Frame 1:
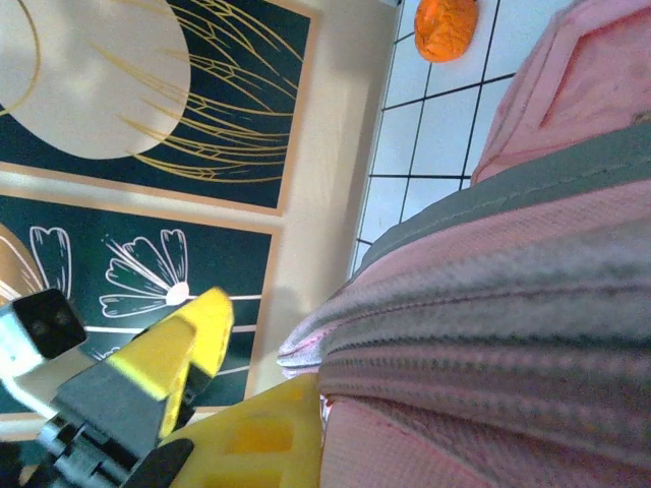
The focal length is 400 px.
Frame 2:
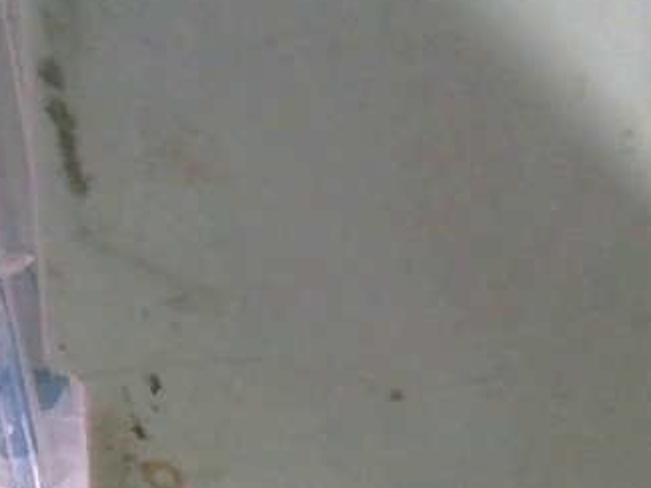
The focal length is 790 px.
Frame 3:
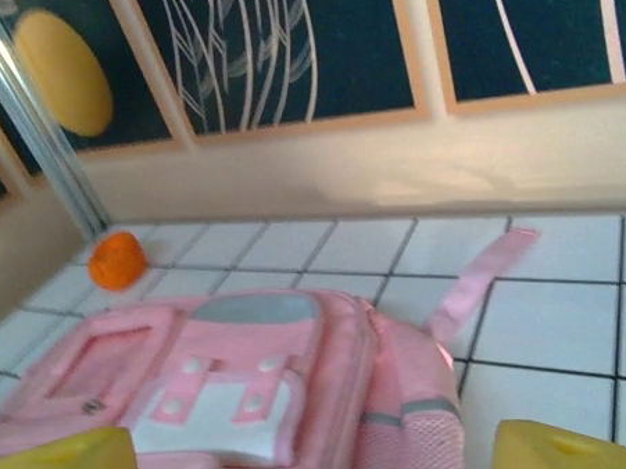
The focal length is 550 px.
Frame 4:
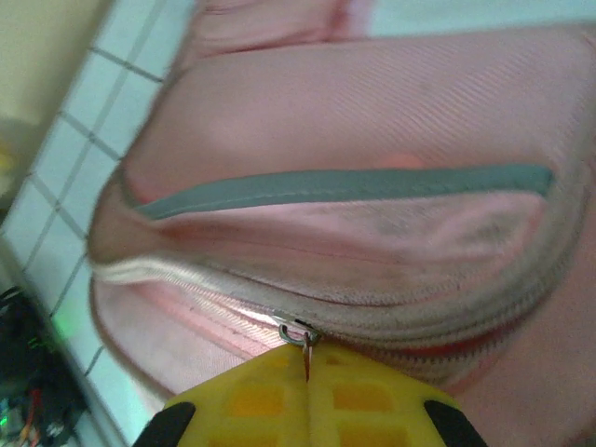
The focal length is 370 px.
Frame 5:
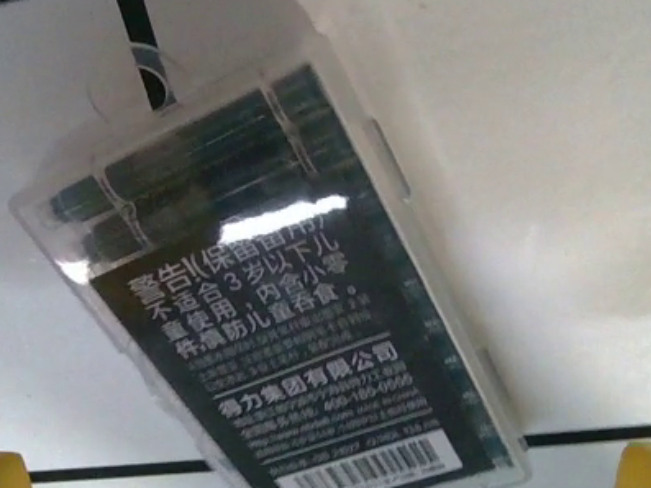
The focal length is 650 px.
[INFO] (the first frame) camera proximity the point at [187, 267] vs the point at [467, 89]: The point at [467, 89].
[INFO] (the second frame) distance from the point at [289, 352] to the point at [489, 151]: 2 centimetres.
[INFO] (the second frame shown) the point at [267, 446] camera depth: 6 centimetres.
